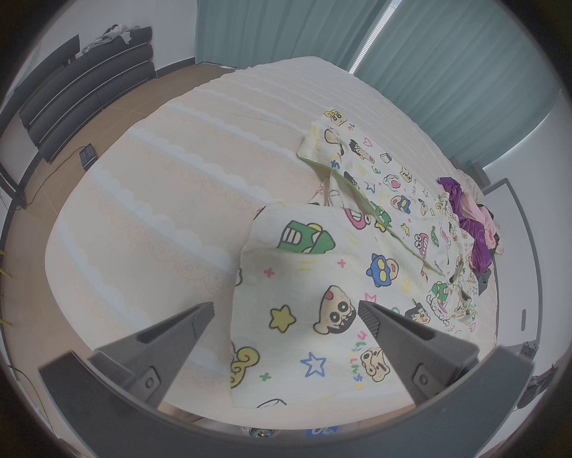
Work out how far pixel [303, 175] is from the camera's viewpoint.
18.8 cm
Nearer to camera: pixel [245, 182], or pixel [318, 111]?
pixel [245, 182]
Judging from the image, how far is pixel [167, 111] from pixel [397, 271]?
40.6 cm
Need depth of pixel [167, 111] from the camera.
16.7 cm
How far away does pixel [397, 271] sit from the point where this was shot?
16.9 cm
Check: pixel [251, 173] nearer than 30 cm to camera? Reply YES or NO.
YES
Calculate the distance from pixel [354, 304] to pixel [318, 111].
35.5 cm
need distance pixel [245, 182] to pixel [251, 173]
1.5 cm
